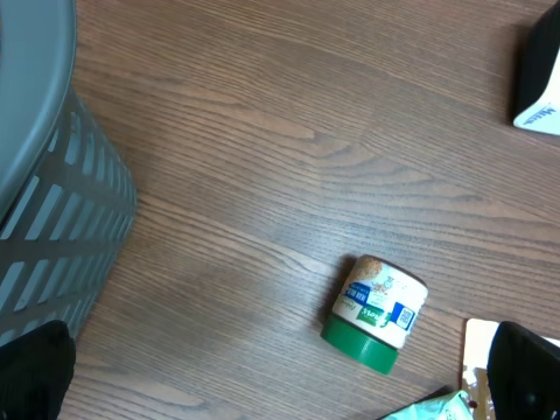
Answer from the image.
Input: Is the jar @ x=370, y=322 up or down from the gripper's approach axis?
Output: Down
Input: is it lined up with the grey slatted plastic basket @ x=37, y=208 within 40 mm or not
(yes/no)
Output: No
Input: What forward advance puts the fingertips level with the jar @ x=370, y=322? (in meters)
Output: Approximately 0.165 m
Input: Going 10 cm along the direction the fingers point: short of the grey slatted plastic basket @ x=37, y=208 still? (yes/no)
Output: No
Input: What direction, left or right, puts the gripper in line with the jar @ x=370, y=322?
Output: Right
